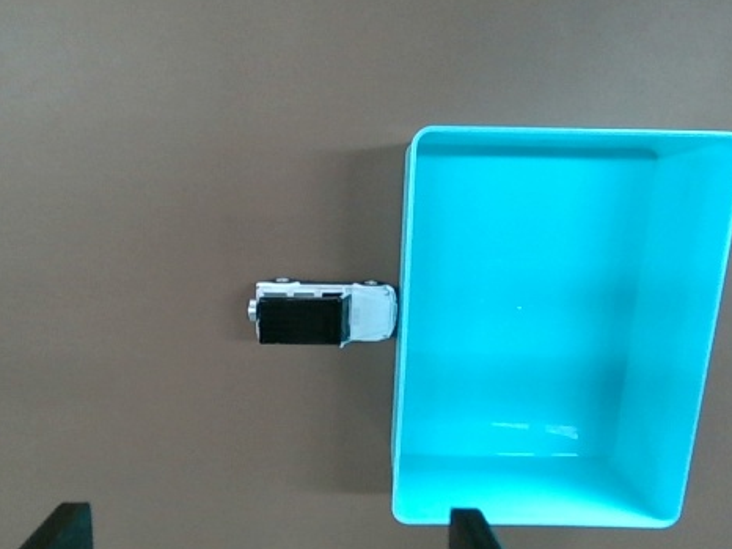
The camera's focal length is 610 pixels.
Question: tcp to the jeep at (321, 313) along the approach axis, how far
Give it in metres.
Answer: 0.355

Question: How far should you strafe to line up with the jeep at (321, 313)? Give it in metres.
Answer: right: 0.018

